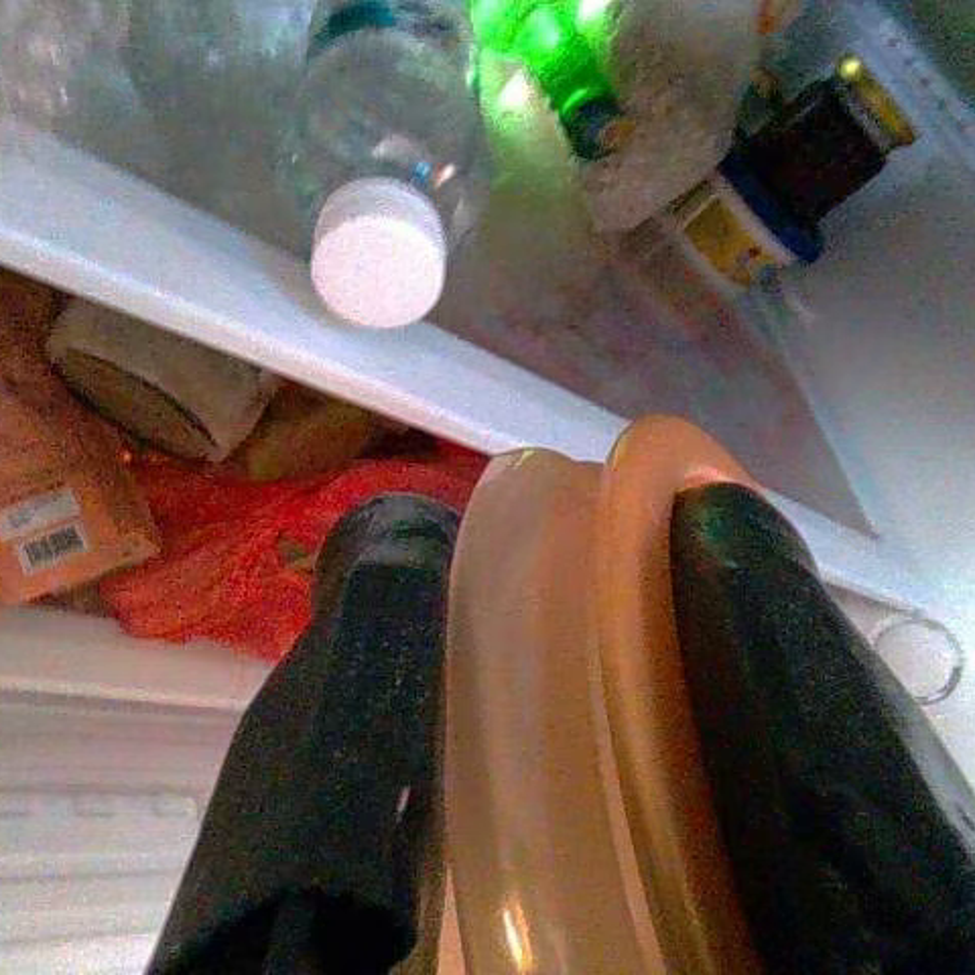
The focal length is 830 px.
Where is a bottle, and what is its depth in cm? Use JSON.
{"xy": [382, 131], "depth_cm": 19.5}
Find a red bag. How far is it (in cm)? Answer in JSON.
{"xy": [230, 573], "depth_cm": 34.8}
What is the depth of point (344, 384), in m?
0.201
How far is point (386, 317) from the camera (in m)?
0.188
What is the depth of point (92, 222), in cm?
16.8
